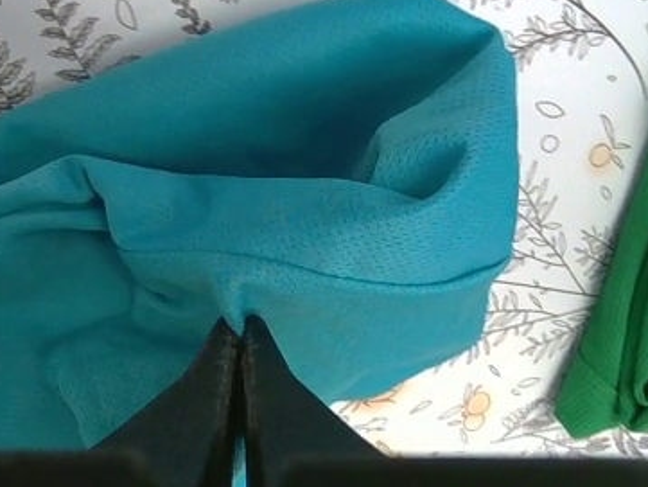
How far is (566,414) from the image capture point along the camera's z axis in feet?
0.886

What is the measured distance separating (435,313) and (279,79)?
0.199 feet

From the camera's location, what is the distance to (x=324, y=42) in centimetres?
15.2

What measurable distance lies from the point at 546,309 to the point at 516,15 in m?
0.105

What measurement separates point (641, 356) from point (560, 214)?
2.26 inches

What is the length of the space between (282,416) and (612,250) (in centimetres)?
20.5

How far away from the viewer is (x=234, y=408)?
0.340ft

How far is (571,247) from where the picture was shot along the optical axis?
256 mm

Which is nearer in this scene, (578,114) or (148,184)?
(148,184)

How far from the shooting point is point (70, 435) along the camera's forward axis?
0.160 metres

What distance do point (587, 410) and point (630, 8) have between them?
0.139 metres

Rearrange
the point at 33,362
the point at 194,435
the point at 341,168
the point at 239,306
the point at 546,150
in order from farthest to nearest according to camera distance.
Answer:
the point at 546,150, the point at 341,168, the point at 33,362, the point at 239,306, the point at 194,435

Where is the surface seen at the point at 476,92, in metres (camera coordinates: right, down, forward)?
(0.029, -0.029, 0.142)

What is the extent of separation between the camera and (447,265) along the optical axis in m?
0.140

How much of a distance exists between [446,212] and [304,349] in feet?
0.127

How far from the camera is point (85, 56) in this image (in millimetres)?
171

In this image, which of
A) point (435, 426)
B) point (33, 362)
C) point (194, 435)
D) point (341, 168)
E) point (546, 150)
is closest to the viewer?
point (194, 435)

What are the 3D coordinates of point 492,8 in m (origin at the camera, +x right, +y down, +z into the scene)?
(0.049, -0.069, 0.212)

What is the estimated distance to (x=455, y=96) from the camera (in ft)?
0.466

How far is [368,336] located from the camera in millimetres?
145

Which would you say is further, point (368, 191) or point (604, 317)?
point (604, 317)

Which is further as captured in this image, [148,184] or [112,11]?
[112,11]

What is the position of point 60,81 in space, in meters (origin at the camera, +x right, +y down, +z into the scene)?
(-0.066, -0.040, 0.170)
